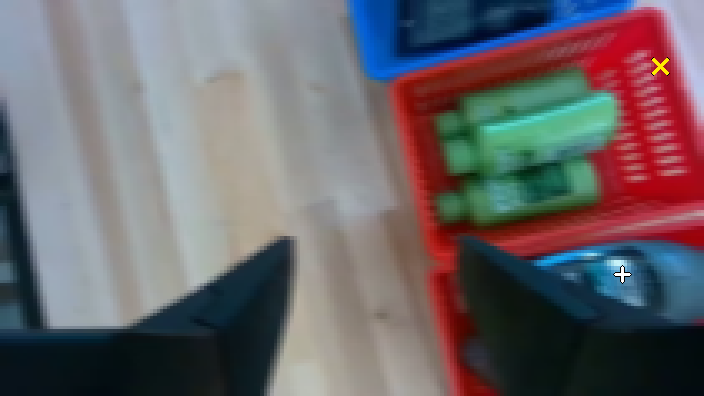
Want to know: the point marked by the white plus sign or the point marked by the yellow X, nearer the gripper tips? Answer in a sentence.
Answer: Comparing distances from the fingertips to the point marked by the white plus sign and to the point marked by the yellow X, the shorter one belongs to the point marked by the white plus sign.
